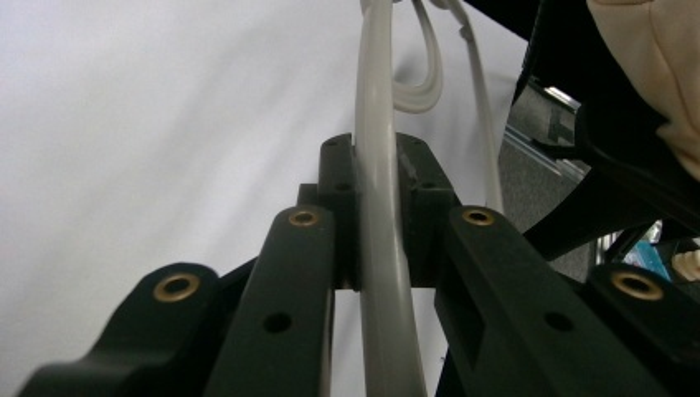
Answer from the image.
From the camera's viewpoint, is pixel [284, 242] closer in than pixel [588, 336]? No.
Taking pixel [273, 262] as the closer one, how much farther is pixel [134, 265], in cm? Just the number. 13.9
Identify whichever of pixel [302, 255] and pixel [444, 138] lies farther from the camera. pixel [444, 138]
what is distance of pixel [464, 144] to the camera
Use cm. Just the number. 34.4
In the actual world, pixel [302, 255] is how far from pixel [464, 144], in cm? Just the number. 30.7
